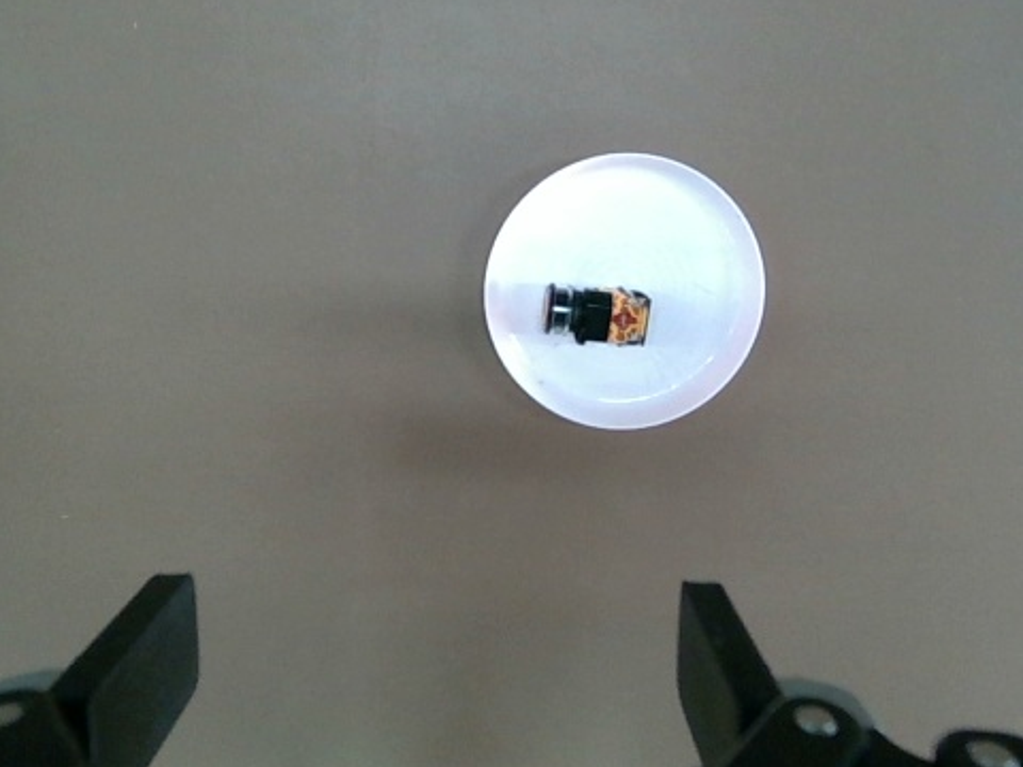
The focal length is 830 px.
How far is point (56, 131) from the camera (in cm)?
54.5
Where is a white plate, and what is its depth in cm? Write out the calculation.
Position in the image: (638, 222)
Edges: (526, 389), (723, 192)
Apparent size = √((723 − 526)² + (389 − 192)²) = 279 px
Physical size ≈ 18.5 cm
Distance from the camera = focal length × physical size ÷ apparent size = 830 × 18.5 ÷ 279 = 55.0 cm
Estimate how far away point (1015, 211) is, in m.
0.552
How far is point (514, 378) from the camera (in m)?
0.553
